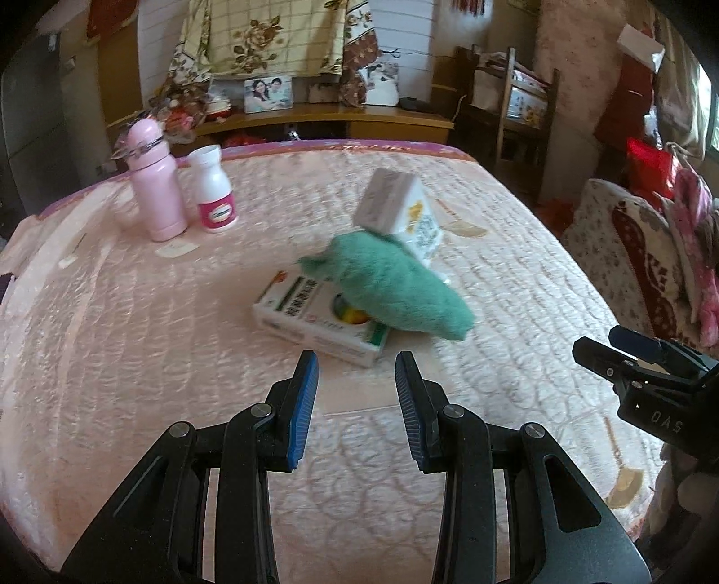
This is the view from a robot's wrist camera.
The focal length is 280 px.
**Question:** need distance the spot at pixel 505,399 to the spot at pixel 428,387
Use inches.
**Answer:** ~5.6 inches.

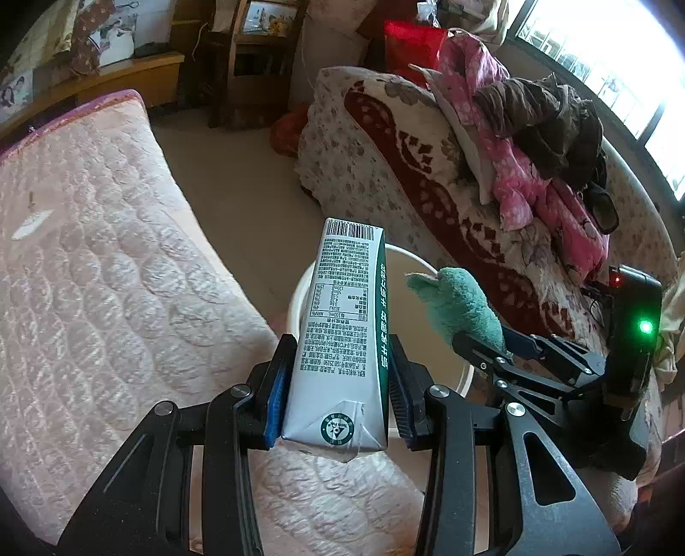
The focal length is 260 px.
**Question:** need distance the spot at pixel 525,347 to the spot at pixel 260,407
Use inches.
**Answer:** ~7.9 inches.

